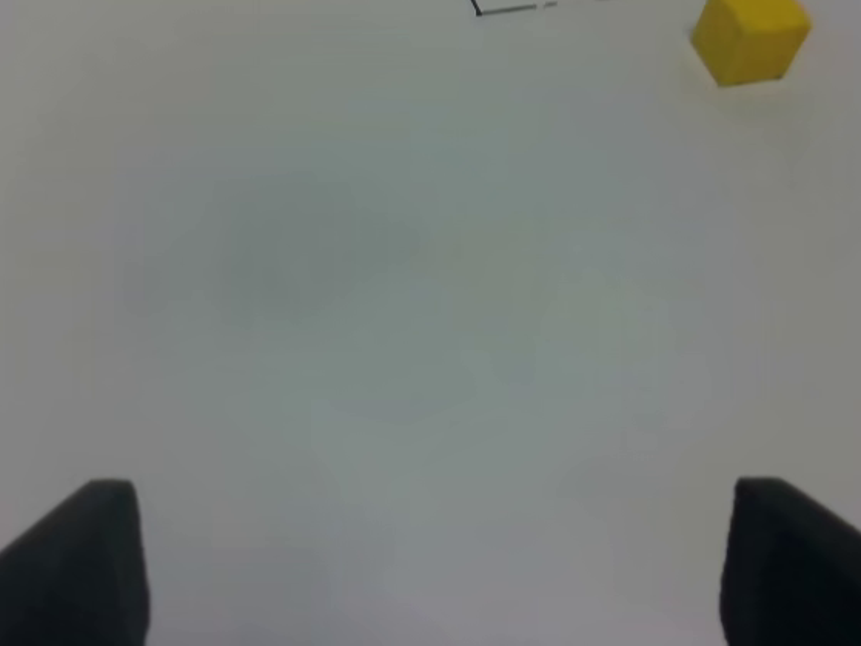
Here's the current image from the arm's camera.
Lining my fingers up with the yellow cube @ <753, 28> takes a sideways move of 16.8cm to the right.
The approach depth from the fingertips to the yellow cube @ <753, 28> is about 38.4cm.
